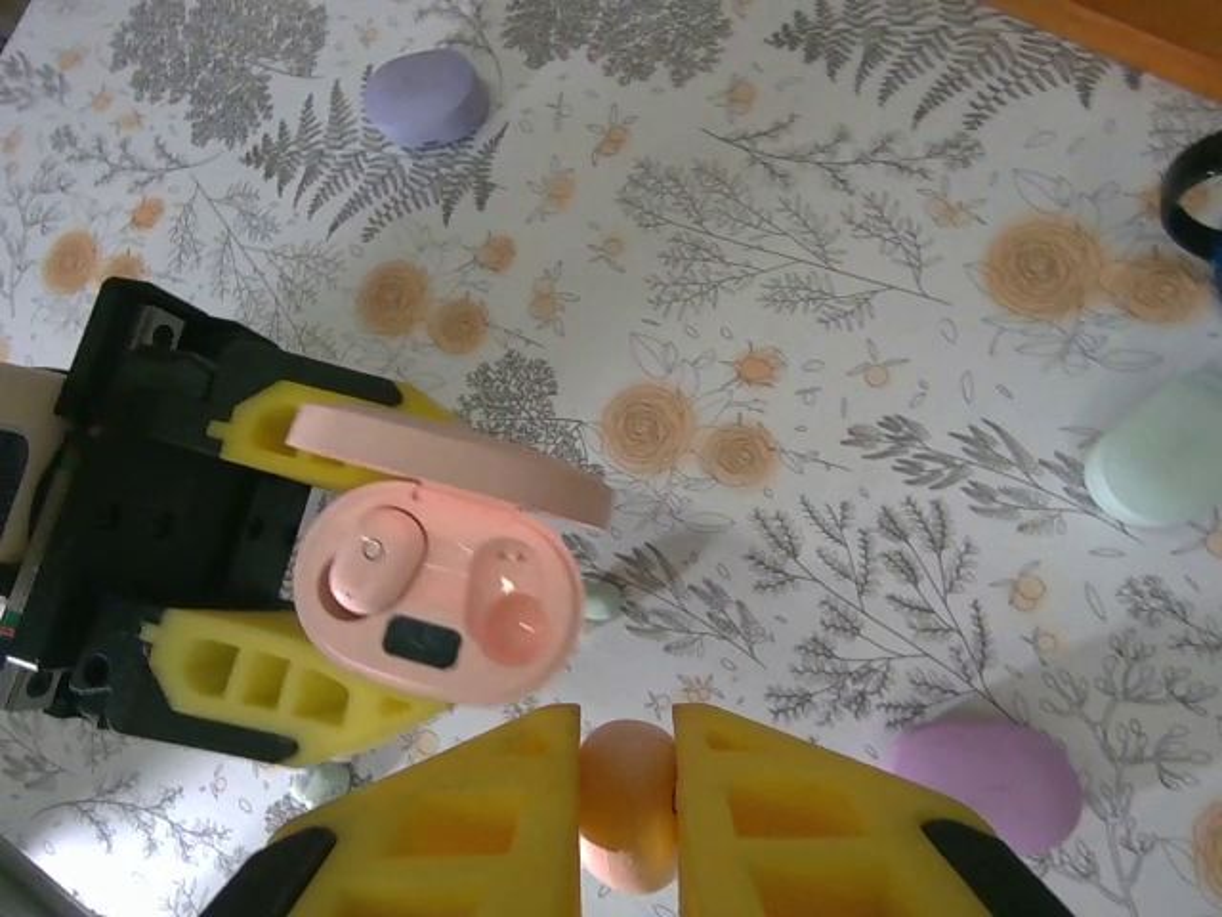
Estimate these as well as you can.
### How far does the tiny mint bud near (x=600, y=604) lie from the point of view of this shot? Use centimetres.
31.1cm

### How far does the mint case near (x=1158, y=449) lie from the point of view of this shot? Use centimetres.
25.3cm

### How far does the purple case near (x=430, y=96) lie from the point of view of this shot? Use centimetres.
35.8cm

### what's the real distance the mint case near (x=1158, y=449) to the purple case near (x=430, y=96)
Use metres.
0.341m

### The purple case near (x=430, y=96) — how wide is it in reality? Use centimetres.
6.0cm

